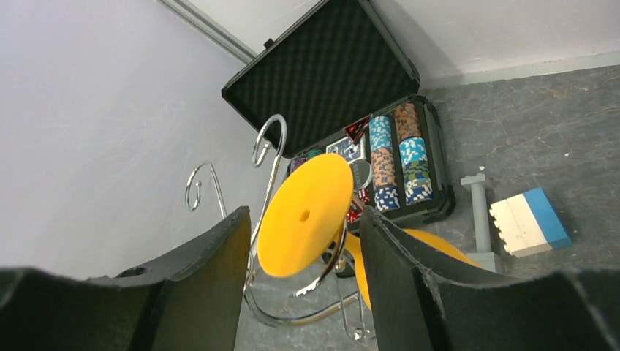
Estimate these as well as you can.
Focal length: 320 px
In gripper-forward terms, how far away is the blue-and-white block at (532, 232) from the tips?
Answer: About 3.7 in
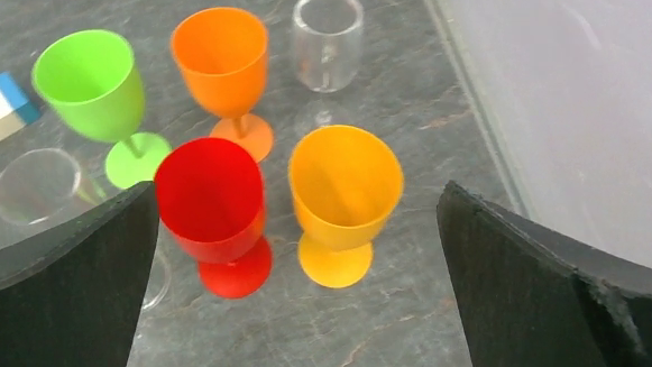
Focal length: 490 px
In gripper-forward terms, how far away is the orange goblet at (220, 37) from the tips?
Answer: About 11.1 in
